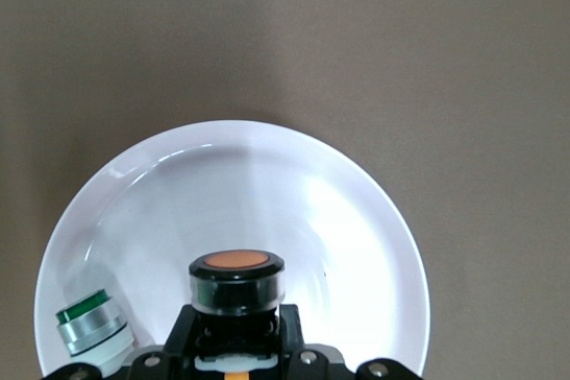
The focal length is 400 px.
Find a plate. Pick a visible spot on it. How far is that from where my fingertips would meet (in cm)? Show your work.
Where the fingertips would meet: pixel (239, 326), depth ≈ 16.4 cm
Plate: pixel (202, 188), depth ≈ 20.1 cm
Ahead = object depth - fingertip depth = 20.1 - 16.4 = 3.7 cm
Right of the fingertips ≈ -2.1 cm
Down from the fingertips ≈ -5.5 cm
Distance = √(ahead² + right² + down²) = √(3.7² + (-2.1)² + (-5.5)²) = 7.0 cm
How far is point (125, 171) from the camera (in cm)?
19.2
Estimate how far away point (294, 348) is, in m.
0.124
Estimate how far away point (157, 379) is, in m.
0.107
